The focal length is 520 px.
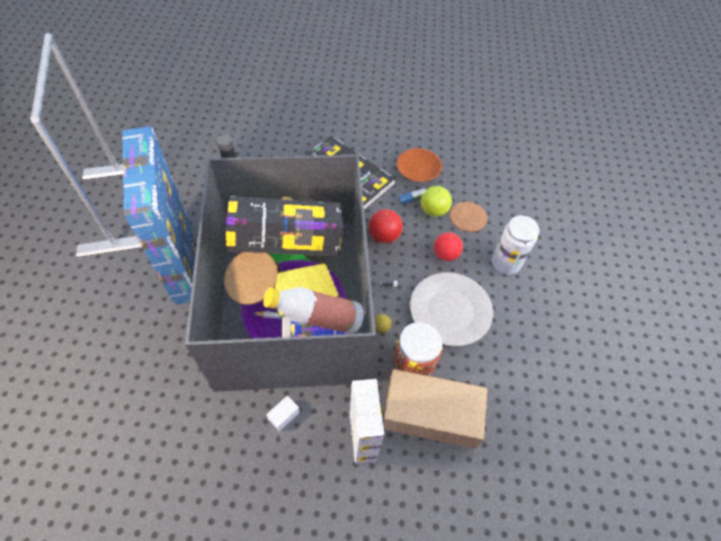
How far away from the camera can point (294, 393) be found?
99.6 centimetres

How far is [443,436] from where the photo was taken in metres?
0.930

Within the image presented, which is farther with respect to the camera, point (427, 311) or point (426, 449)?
point (427, 311)

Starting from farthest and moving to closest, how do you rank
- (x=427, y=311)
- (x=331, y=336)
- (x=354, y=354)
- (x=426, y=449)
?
(x=427, y=311), (x=426, y=449), (x=354, y=354), (x=331, y=336)

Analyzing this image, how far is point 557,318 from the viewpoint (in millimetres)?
1106

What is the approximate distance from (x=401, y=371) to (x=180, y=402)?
42.3 cm

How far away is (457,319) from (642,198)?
2.019 ft

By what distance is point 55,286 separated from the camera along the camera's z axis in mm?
1102

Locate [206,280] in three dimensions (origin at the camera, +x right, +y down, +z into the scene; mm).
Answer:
(-285, 18, 953)

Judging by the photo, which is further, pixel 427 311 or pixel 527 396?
pixel 427 311

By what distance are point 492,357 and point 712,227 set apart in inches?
27.01

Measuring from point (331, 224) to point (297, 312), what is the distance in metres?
0.188

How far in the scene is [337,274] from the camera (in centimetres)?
114.1

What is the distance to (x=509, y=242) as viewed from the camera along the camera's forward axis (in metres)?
1.073

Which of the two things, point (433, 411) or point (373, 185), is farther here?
point (373, 185)

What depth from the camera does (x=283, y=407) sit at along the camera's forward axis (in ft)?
3.112

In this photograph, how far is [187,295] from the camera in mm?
1070

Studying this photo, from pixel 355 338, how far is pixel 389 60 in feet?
3.436

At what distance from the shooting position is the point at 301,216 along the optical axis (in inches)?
36.30

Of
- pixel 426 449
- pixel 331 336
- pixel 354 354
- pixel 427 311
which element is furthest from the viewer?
pixel 427 311

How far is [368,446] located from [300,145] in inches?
32.34

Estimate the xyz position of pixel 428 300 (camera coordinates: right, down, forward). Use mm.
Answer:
(147, 64, 1112)

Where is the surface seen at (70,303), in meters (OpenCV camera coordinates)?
(-0.609, 0.070, 1.081)
